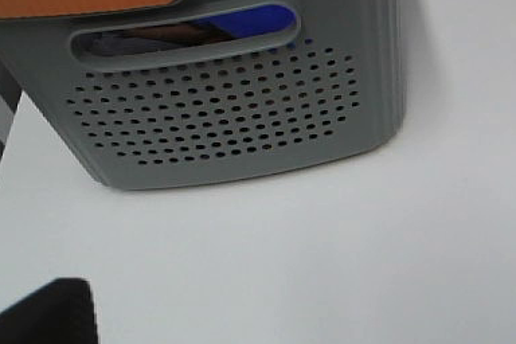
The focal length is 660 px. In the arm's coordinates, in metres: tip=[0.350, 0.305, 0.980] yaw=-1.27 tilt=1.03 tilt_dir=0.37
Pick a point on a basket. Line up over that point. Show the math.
Basket: pixel (238, 109)
Going straight down, the gripper lands: below the image
Error right in the image ≈ -0.087 m
Error up in the image ≈ 0.215 m
Image right, in the arm's axes = (cos(yaw), sin(yaw)) = (cos(-1.27), sin(-1.27)) = (0.296, -0.955)
Image up, in the arm's axes = (-sin(yaw), cos(yaw)) = (0.955, 0.296)
Move = error right × image right + error up × image up = -0.087 × (0.296, -0.955) + 0.215 × (0.955, 0.296) = (0.180, 0.147) m
Target = tip + move = (0.350, 0.305) + (0.180, 0.147) = (0.530, 0.452) m
Length of the move = √(0.180² + 0.147²) = 0.232 m
Lined up already (within 0.02 m)? 0.232 ≥ 0.02, so no
